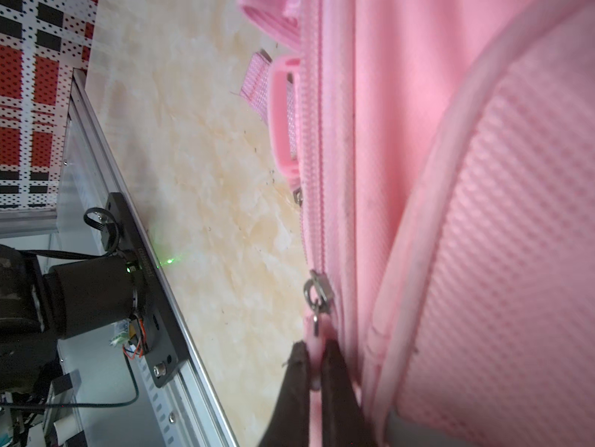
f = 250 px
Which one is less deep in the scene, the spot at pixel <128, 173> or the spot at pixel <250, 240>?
The spot at pixel <250, 240>
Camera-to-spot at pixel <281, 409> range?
Approximately 68 mm
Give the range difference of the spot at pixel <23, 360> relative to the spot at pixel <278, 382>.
Approximately 44 mm
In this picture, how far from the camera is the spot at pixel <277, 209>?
Approximately 150 mm
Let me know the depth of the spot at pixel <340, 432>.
Approximately 60 mm
